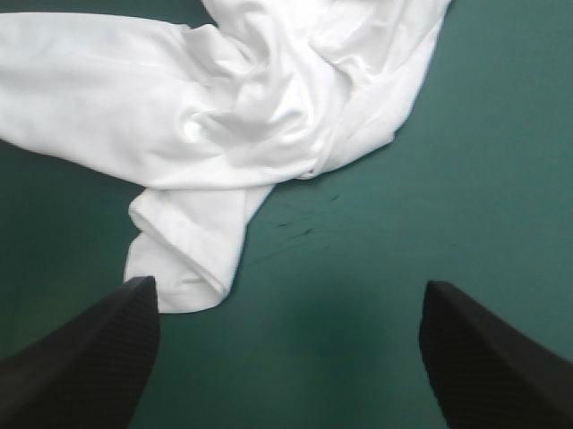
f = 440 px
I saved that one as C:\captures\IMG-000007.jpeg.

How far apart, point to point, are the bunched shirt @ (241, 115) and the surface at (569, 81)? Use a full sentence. The estimated distance from the surface at (569, 81) to the bunched shirt @ (241, 115) is 9.8 in.
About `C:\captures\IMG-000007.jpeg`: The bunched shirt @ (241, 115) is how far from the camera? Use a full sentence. The estimated depth of the bunched shirt @ (241, 115) from the camera is 13.0 in.
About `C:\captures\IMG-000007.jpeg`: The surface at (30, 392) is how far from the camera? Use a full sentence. The camera is separated from the surface at (30, 392) by 2.6 in.
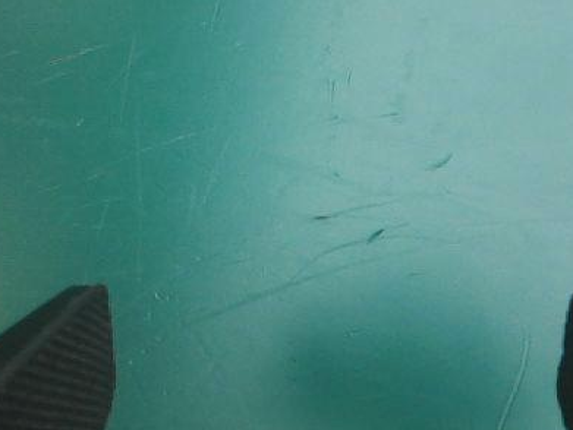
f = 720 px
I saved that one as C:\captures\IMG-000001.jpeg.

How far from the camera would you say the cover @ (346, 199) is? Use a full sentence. In this image, the depth of the cover @ (346, 199) is roughly 9.8 in.
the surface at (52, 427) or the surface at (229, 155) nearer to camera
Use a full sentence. Between the surface at (52, 427) and the surface at (229, 155), the one more in the foreground is the surface at (52, 427).
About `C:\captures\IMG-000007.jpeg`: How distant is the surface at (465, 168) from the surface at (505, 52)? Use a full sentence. The Euclidean distance from the surface at (505, 52) to the surface at (465, 168) measures 3.9 in.
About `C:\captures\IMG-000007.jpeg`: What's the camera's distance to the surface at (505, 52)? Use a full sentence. From the lens, the surface at (505, 52) is about 13.6 in away.
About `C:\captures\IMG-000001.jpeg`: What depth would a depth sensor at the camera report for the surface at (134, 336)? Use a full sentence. Relative to the camera, the surface at (134, 336) sits at a depth of 10.0 in.
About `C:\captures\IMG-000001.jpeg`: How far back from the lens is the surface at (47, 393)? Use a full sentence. Along the camera's viewing axis, the surface at (47, 393) is 4.0 in out.
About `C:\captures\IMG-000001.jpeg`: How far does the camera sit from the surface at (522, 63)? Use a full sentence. From where the picture was taken, the surface at (522, 63) is about 9.6 in away.
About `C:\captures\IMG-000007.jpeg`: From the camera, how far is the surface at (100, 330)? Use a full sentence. The surface at (100, 330) appears at a camera distance of 3.5 in.
